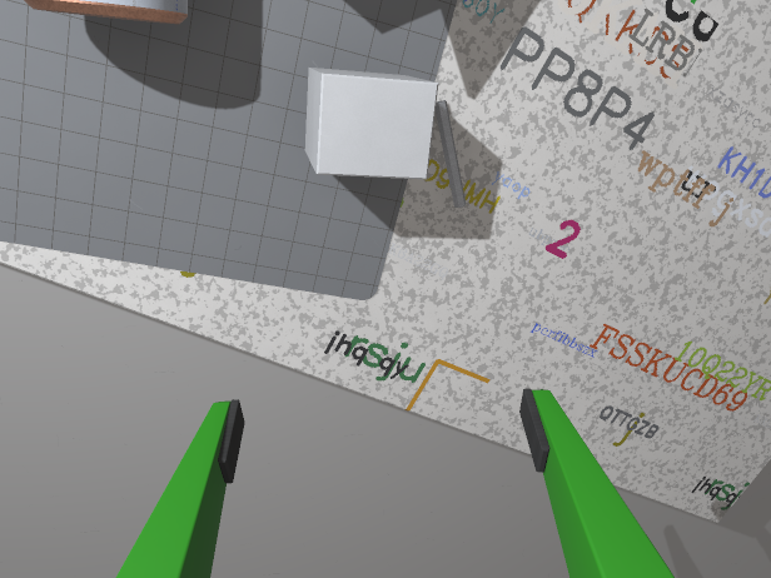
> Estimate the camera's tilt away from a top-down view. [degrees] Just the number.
26
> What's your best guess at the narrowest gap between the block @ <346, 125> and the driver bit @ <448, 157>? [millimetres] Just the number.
20
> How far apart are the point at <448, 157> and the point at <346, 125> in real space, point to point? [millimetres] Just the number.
107
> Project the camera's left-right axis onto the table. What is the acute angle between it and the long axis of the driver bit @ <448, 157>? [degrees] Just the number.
76
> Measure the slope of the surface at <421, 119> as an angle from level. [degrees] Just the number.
0
